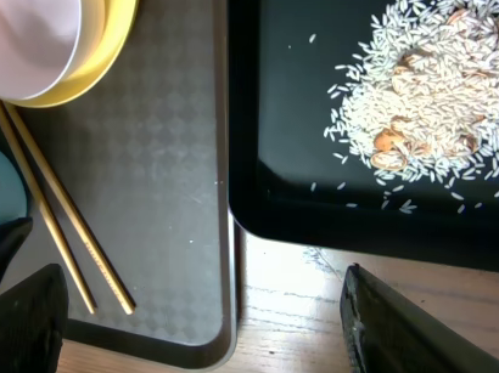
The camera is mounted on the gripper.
which way to nudge the arm for the white bowl at pixel (17, 9), left or right
Reply in plain English.
Going by the photo, left.

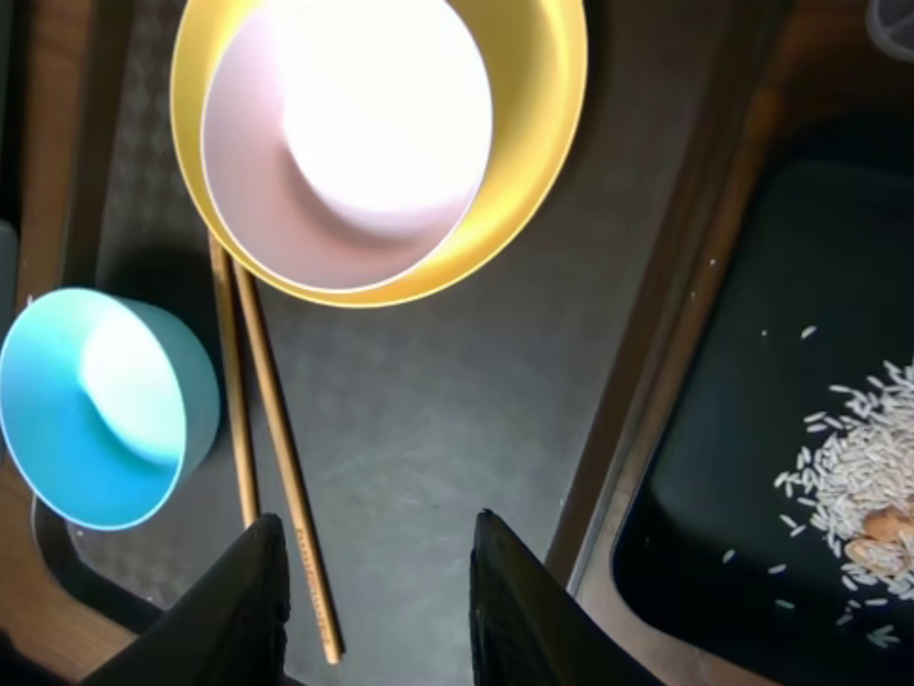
which way to nudge the arm for the plate at pixel (532, 35), left or right
Reply in plain English.
Going by the photo, right.

